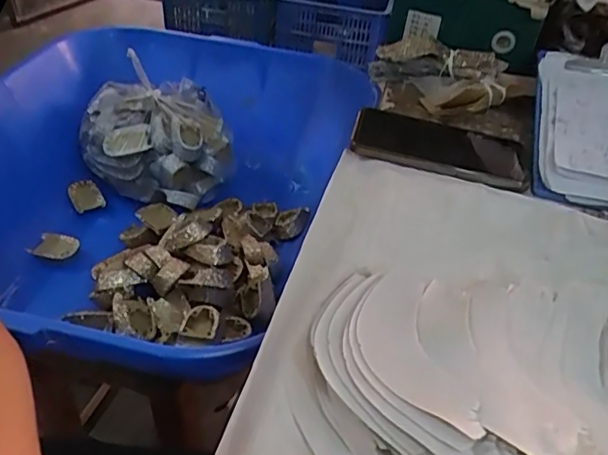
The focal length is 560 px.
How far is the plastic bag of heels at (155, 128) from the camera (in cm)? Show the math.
Edges: (90, 102), (227, 175)
Actual size ≈ 22.4 cm
Apparent size = √((227 - 90)² + (175 - 102)²) = 155 px
Distance = focal length · actual size / apparent size = 560 · 22.4 / 155 = 80.9 cm
